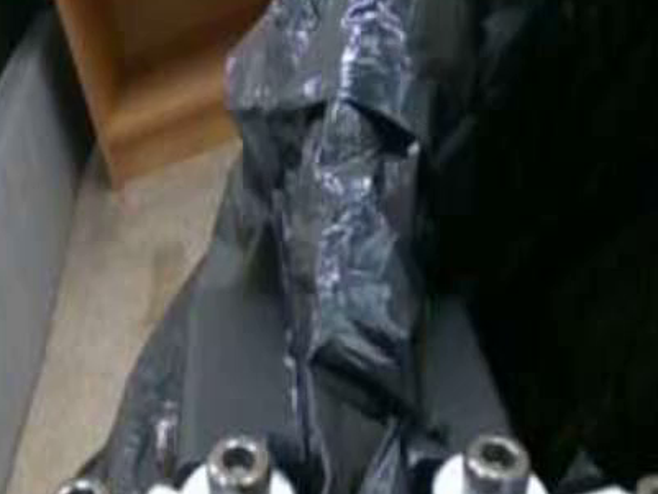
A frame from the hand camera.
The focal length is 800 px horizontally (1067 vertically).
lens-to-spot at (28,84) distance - 42.4 in
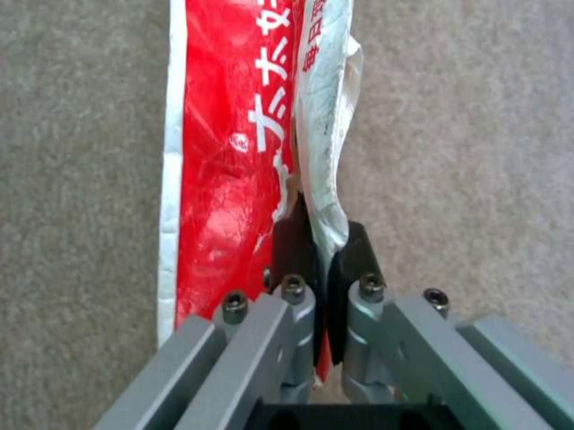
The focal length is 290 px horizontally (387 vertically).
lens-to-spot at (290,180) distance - 5.4 in
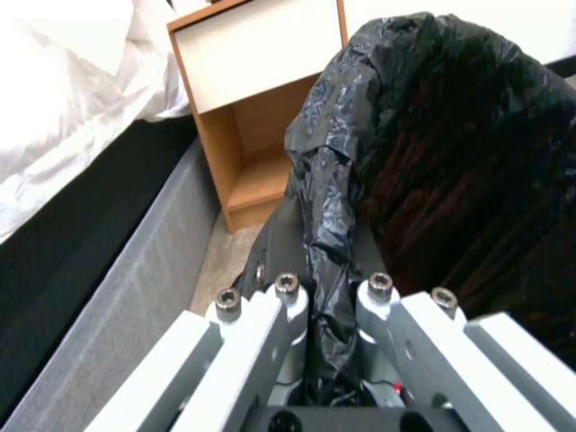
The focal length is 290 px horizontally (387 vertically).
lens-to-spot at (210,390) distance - 2.5 in
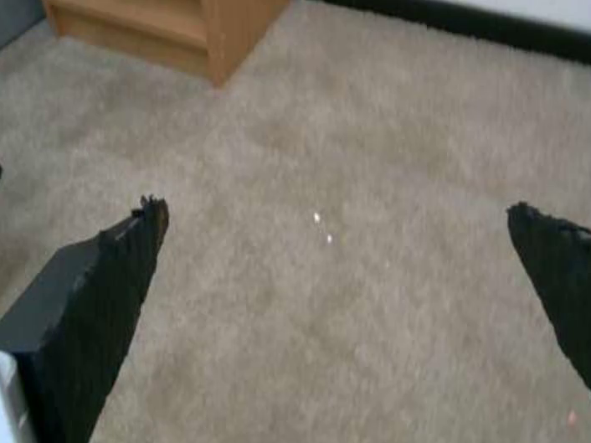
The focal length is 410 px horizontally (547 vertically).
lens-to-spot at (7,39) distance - 32.7 in
